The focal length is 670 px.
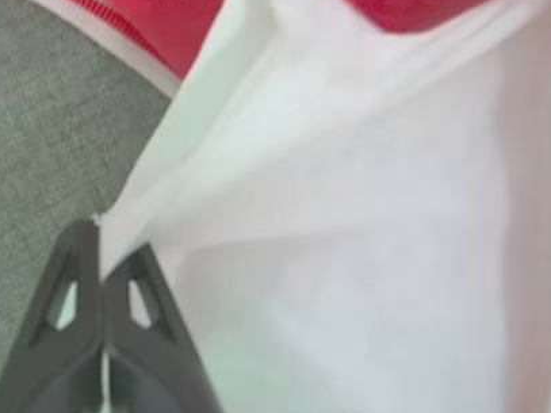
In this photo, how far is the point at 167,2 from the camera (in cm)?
13.3

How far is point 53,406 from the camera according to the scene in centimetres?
6.7

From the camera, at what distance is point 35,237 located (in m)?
0.135

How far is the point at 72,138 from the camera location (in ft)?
0.441

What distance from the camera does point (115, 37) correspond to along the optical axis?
0.133 metres
